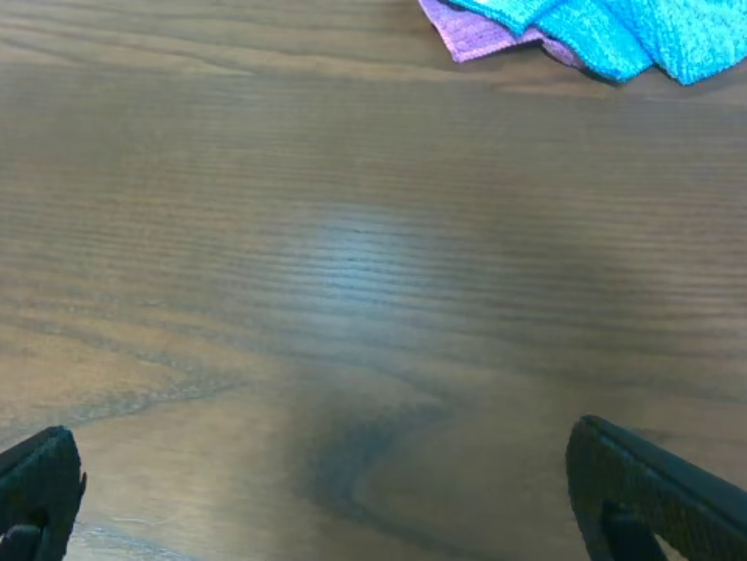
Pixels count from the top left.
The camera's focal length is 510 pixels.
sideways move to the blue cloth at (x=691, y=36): Right by 20.1 centimetres
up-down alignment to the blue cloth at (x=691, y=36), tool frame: Up by 7.8 centimetres
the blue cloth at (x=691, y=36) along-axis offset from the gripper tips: 22.6 centimetres
